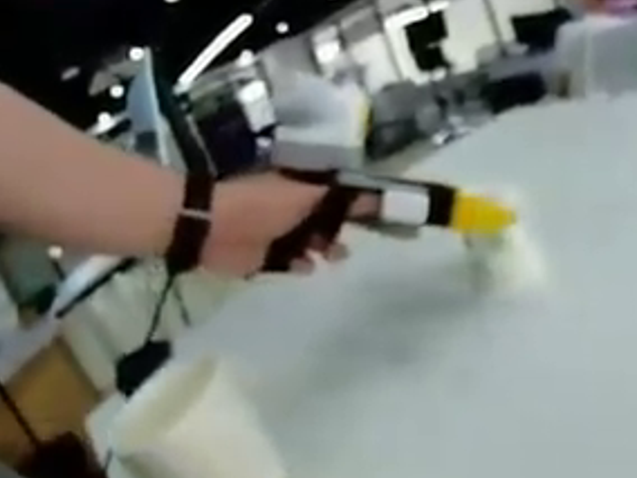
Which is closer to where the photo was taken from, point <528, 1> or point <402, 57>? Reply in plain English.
Pretty sure it's point <528, 1>.

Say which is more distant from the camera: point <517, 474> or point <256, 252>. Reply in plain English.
Point <256, 252>.

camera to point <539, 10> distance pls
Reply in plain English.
Approximately 4.76 m.

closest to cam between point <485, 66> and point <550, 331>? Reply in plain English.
Point <550, 331> is the nearer one.

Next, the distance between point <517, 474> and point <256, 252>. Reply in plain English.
I get 0.24 m.

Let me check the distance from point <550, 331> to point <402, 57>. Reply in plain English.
5.80 m

